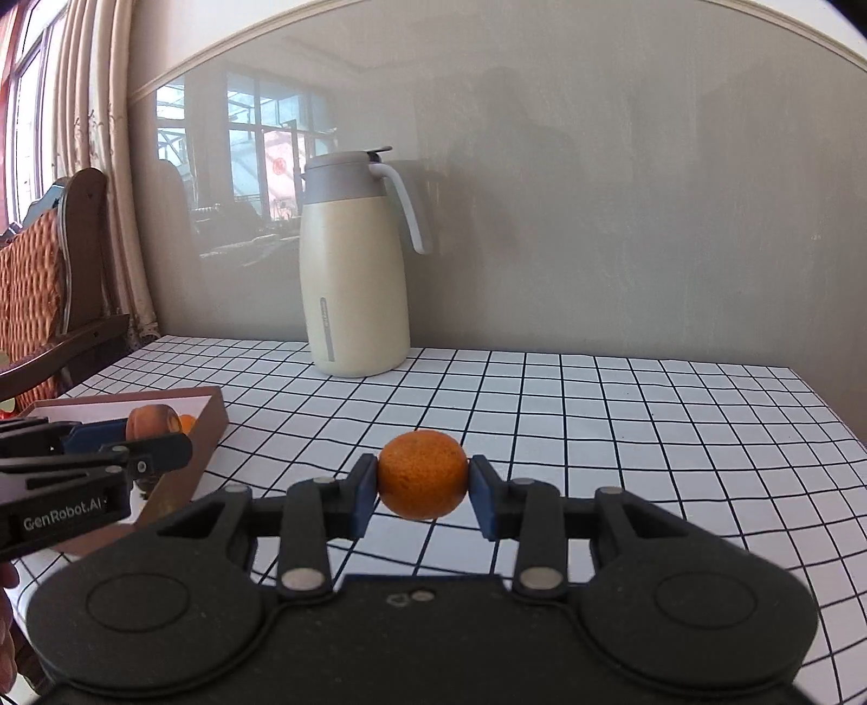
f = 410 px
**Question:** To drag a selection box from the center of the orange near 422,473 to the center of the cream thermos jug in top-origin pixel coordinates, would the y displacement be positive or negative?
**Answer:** Negative

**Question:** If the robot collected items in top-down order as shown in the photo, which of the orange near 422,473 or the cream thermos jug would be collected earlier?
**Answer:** The cream thermos jug

